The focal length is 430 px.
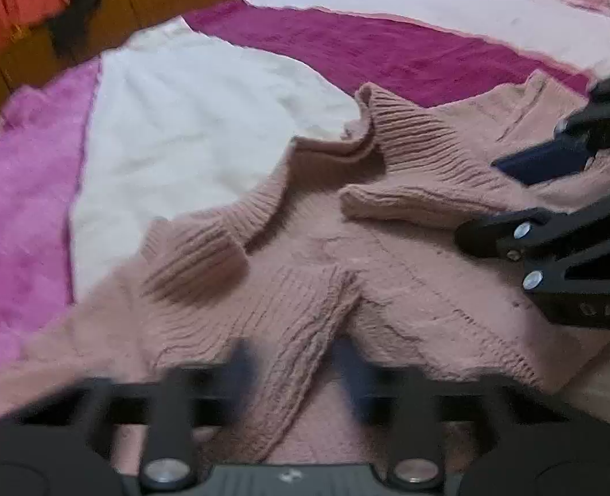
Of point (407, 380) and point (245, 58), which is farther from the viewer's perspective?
point (245, 58)

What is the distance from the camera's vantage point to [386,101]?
23.9 cm

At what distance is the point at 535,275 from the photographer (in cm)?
12.1

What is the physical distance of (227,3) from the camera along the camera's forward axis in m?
1.12

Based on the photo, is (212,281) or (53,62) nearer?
(212,281)

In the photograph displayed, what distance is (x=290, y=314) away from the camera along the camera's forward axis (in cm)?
15.7

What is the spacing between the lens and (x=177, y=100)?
51.7 cm

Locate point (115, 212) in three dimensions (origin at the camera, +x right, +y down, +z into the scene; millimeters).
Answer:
(-161, -30, 336)

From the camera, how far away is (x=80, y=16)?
1.69 meters

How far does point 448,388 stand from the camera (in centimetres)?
8.8

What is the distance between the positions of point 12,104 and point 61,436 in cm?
130.2

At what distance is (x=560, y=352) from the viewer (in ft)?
0.39

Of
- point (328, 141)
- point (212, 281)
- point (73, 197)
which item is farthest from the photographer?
point (73, 197)

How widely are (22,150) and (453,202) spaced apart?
0.75m

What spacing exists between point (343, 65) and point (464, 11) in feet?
0.76

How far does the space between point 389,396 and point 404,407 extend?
0.41 inches

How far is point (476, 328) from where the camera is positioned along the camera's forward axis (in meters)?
0.13

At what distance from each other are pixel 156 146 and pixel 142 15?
1929 mm

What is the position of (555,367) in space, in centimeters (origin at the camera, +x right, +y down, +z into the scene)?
(8.0, 3.8, 11.5)

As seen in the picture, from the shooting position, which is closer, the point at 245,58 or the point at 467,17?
the point at 467,17

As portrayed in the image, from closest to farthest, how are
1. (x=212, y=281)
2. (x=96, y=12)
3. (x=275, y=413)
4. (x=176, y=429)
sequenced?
(x=176, y=429), (x=275, y=413), (x=212, y=281), (x=96, y=12)

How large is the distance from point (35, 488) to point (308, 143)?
0.740ft

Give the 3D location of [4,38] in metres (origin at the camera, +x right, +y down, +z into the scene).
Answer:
(-1.620, -1.137, 1.668)
